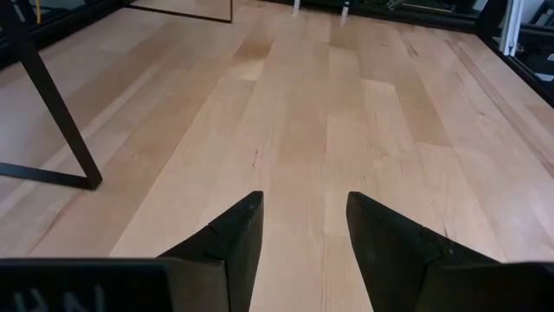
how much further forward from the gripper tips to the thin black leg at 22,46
5.5 centimetres
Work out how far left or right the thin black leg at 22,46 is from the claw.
14.1 centimetres to the left
